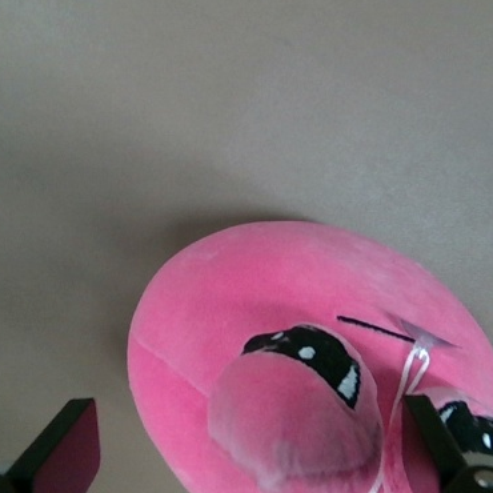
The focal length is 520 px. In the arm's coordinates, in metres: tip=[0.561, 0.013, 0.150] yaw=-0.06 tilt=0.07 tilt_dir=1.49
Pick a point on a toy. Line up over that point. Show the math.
Toy: pixel (295, 336)
Where the gripper would land: (250, 405)
Error right in the image ≈ 0.015 m
Error up in the image ≈ 0.021 m
Image right, in the arm's axes = (cos(yaw), sin(yaw)) = (cos(-0.06), sin(-0.06)) = (0.998, -0.060)
Image up, in the arm's axes = (-sin(yaw), cos(yaw)) = (0.060, 0.998)
Move = error right × image right + error up × image up = 0.015 × (0.998, -0.060) + 0.021 × (0.060, 0.998) = (0.016, 0.020) m
New position = tip + move = (0.561, 0.013) + (0.016, 0.020) = (0.577, 0.033) m
Length of the move = √(0.016² + 0.020²) = 0.026 m
Lined up already (within 0.02 m)? 0.026 ≥ 0.02, so no
